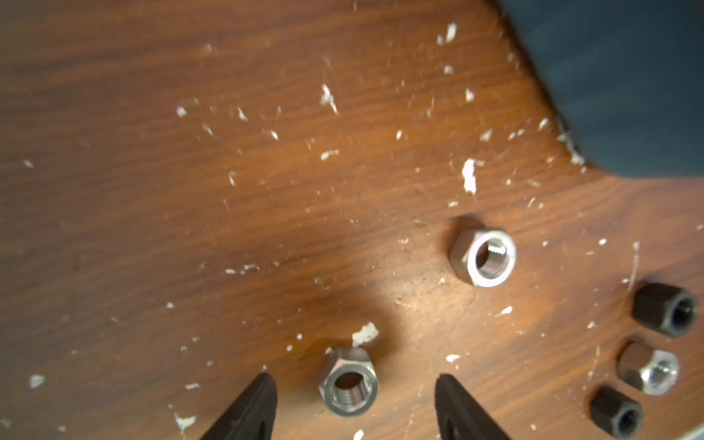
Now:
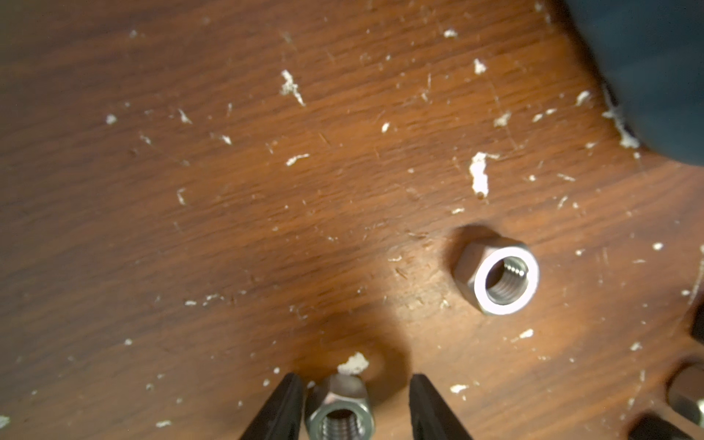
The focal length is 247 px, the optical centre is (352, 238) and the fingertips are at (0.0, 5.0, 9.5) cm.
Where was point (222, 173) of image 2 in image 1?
[268, 161]
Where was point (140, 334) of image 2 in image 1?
[182, 298]
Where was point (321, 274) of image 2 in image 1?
[343, 250]
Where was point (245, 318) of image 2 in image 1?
[276, 286]
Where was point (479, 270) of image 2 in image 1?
[471, 249]
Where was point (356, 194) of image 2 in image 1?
[374, 186]
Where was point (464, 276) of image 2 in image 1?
[458, 255]
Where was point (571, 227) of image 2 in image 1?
[538, 222]
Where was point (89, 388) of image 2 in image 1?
[127, 349]
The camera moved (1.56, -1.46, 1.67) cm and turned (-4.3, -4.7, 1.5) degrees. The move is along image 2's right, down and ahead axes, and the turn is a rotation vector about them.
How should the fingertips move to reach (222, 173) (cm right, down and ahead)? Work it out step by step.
Same point in image 1: (268, 161)
Lens distortion: small
Corrected for the turn = (268, 161) rotated by (4.3, 4.7, -1.5) degrees = (286, 144)
Disparity in x = 286 - 222 = 64 px
Pixels from centre = 286 - 352 = -66 px
Depth = (focal length * move right - pixels from centre * move ahead) / disparity = (247 * 1.56 - (-66) * 1.67) / 64 = (385.32 - (-110.22)) / 64 = 495.54 / 64 = 7.7 cm
Right of the camera = (x - centre x) * depth / focal length = (222 - 352) * 7.7 / 247 = -4.1 cm
Down from the camera = (y - centre y) * depth / focal length = (173 - 238) * 7.7 / 247 = -2.0 cm
From the fingertips = (right, down, depth) - fingertips = (-4.1, -2.0, 7.7) - (0.0, 5.0, 9.5) = (-4.1, -7.0, -1.8) cm
If I closed now, would that point be between the fingertips? no
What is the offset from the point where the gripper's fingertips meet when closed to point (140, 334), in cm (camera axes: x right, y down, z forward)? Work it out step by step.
Same point in image 1: (182, 298)
Lens distortion: small
Corrected for the turn = (182, 298) rotated by (4.3, 4.7, -1.5) degrees = (214, 280)
Disparity in x = 214 - 140 = 74 px
Pixels from centre = 214 - 352 = -138 px
Depth = (focal length * move right - pixels from centre * move ahead) / disparity = (247 * 1.56 - (-138) * 1.67) / 74 = (385.32 - (-230.46)) / 74 = 615.78 / 74 = 8.3 cm
Right of the camera ~ -7.1 cm
Down from the camera ~ 3.0 cm
From the fingertips = (right, down, depth) - fingertips = (-7.1, 3.0, 8.3) - (0.0, 5.0, 9.5) = (-7.1, -2.0, -1.2) cm
If I closed now, would that point be between the fingertips? no
